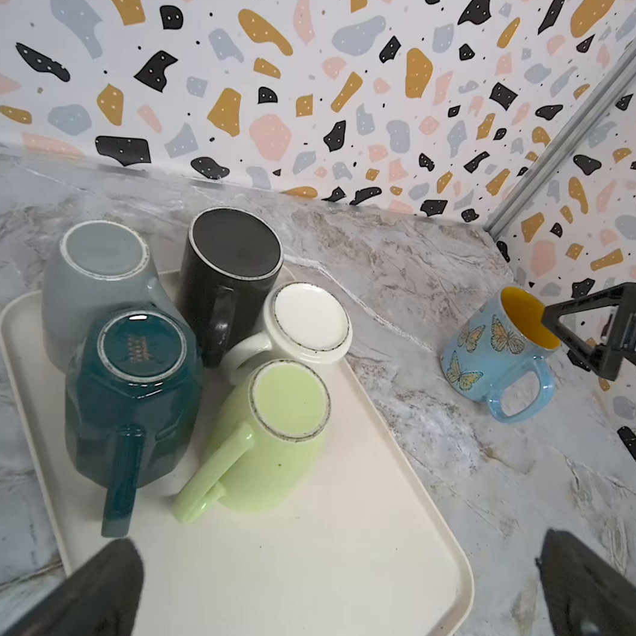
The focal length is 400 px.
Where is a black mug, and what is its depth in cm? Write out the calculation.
Location: (233, 254)
Endpoints: (210, 367), (242, 211)
Size in the image = sqrt((242 - 210)^2 + (367 - 211)^2) = 159 px
Real size ≈ 12.8 cm
Distance = focal length * real size / size in the image = 400 * 12.8 / 159 = 32.2 cm
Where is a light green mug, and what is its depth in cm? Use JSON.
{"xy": [264, 441], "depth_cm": 25.0}
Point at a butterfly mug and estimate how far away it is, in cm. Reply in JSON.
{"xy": [504, 344], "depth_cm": 42.4}
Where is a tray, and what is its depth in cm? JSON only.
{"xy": [333, 584], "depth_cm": 31.0}
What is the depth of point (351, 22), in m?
0.449
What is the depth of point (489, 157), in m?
0.677
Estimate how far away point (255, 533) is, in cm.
30.6
